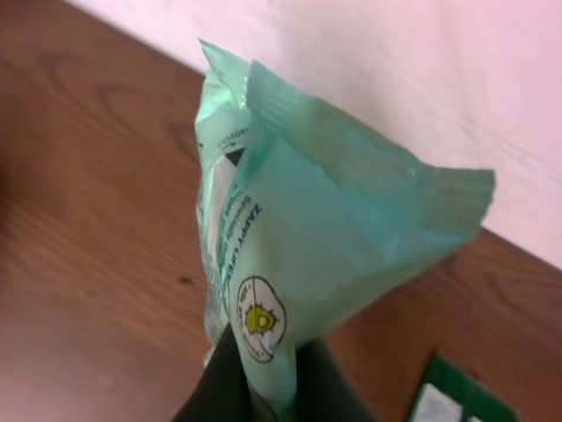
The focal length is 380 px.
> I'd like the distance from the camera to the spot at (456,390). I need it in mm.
494
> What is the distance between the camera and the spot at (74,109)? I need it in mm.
474
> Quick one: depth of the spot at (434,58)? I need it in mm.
370
